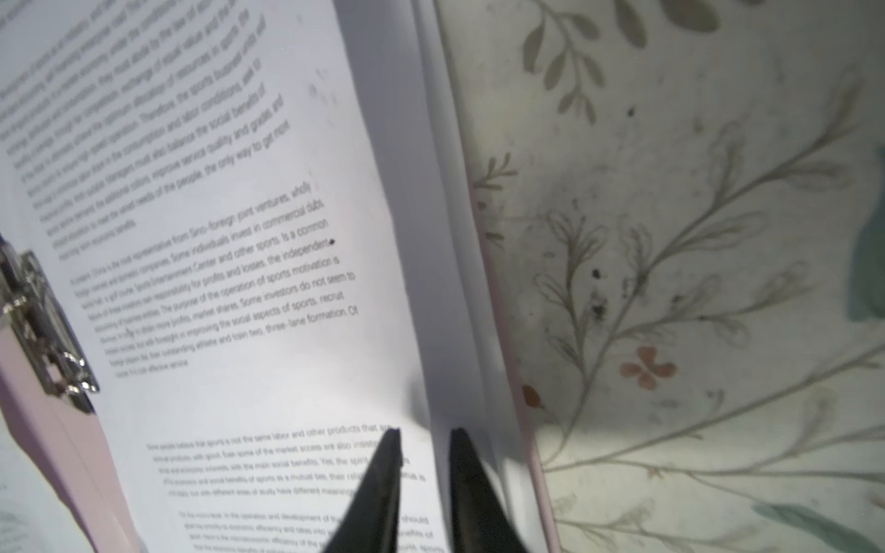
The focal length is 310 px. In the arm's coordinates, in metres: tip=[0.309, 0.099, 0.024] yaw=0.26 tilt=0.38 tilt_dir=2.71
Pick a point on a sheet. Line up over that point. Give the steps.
Sheet: pixel (215, 268)
Spot straight below the gripper: (432, 424)
Gap right in the image ≈ -0.080 m
Gap up in the image ≈ 0.045 m
Image right, in the arm's axes = (cos(yaw), sin(yaw)) = (cos(0.26), sin(0.26)) = (0.966, 0.257)
Image up, in the arm's axes = (-sin(yaw), cos(yaw)) = (-0.257, 0.966)
Move = gap right × image right + gap up × image up = -0.080 × (0.966, 0.257) + 0.045 × (-0.257, 0.966) = (-0.089, 0.023) m
Goal = tip + move = (0.309, 0.099) + (-0.089, 0.023) = (0.220, 0.122) m
Length of the move = √((-0.089)² + 0.023²) = 0.092 m
Already lined up (within 0.02 m)? 0.092 ≥ 0.02, so no
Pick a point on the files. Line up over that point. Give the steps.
Files: pixel (268, 383)
Spot straight below the gripper: (432, 424)
Gap right in the image ≈ -0.065 m
Gap up in the image ≈ 0.004 m
Image right, in the arm's axes = (cos(yaw), sin(yaw)) = (cos(0.26), sin(0.26)) = (0.966, 0.257)
Image up, in the arm's axes = (-sin(yaw), cos(yaw)) = (-0.257, 0.966)
Move = gap right × image right + gap up × image up = -0.065 × (0.966, 0.257) + 0.004 × (-0.257, 0.966) = (-0.064, -0.013) m
Goal = tip + move = (0.309, 0.099) + (-0.064, -0.013) = (0.245, 0.086) m
Length of the move = √((-0.064)² + (-0.013)²) = 0.065 m
Already lined up (within 0.02 m)? 0.065 ≥ 0.02, so no
